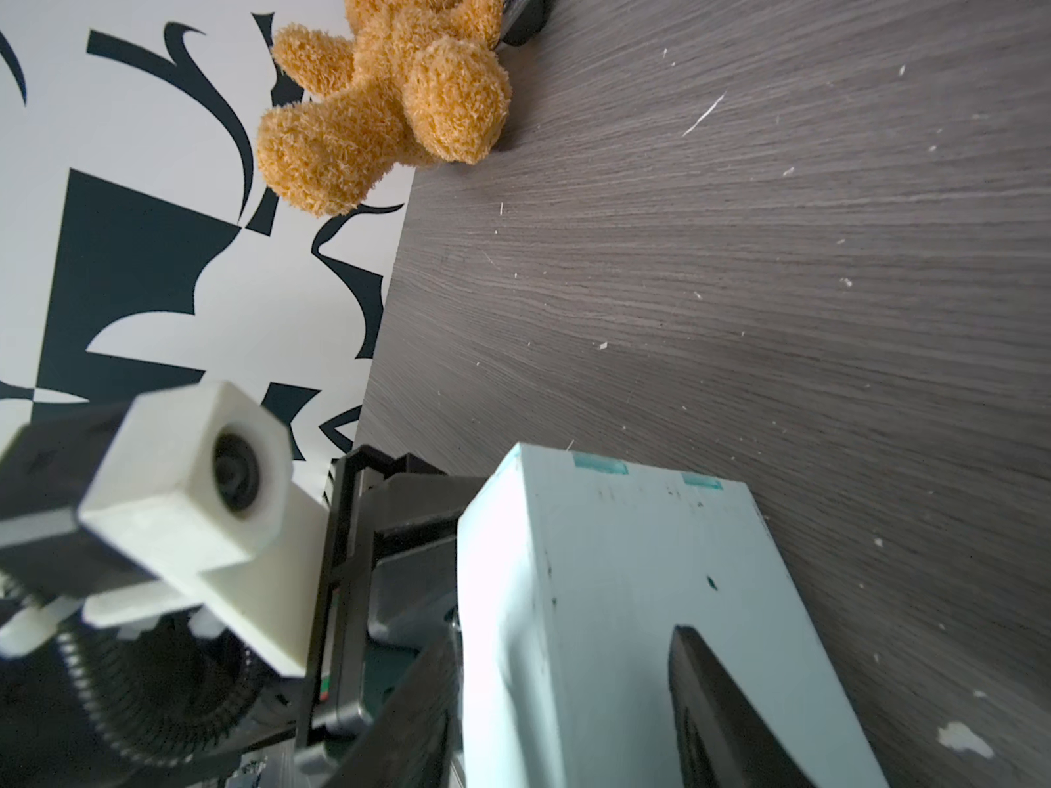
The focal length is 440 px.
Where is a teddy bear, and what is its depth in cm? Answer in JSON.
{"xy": [412, 88], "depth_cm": 31.2}
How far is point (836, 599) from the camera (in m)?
0.146
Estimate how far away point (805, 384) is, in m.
0.163
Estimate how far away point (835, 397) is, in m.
0.155
